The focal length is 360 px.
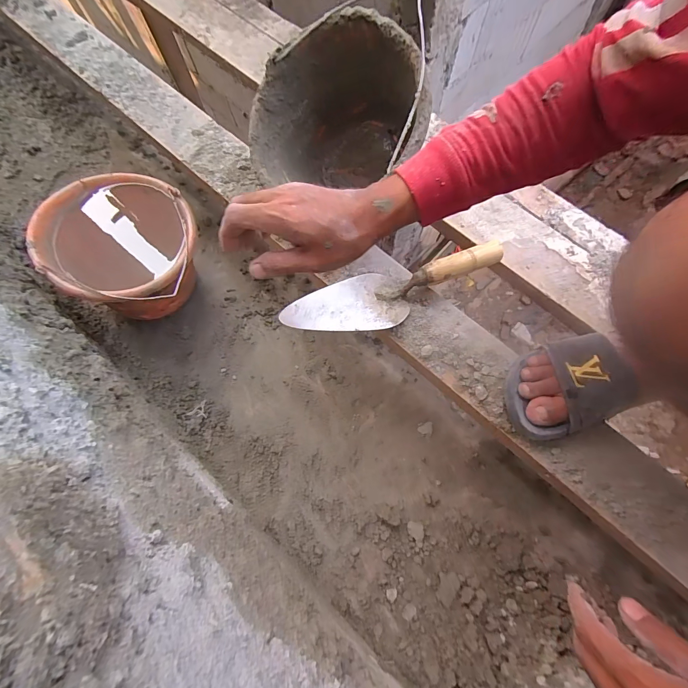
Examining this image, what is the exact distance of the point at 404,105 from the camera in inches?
21.19

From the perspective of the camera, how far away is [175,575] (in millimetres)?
279

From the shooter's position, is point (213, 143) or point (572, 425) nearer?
point (572, 425)

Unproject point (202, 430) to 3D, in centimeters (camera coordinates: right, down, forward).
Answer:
(-23.0, 14.1, 58.2)

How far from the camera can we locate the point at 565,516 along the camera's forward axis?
1.884 feet

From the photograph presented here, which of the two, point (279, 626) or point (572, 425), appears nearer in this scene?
point (279, 626)

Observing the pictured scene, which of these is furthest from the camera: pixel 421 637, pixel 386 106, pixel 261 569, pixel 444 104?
pixel 444 104

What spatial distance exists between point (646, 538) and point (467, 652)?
0.270m

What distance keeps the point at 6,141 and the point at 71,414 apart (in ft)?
2.743

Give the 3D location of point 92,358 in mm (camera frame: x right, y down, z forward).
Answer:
(-347, 21, 493)

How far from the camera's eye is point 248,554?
0.382 meters

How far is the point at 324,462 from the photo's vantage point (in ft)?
1.911

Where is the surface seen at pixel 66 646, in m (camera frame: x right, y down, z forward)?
(-0.130, 0.142, 0.167)

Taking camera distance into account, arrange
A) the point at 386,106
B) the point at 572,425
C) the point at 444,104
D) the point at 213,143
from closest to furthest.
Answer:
1. the point at 572,425
2. the point at 386,106
3. the point at 213,143
4. the point at 444,104

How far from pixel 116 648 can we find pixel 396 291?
445mm

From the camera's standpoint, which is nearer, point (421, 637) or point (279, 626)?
point (279, 626)

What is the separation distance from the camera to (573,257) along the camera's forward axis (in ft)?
1.740

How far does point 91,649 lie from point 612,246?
27.42 inches

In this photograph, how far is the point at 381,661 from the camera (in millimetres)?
454

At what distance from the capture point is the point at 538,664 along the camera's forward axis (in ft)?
1.507

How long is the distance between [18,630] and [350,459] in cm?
46.3

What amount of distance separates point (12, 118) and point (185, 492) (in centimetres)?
101.1

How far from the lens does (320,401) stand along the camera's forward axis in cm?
62.1
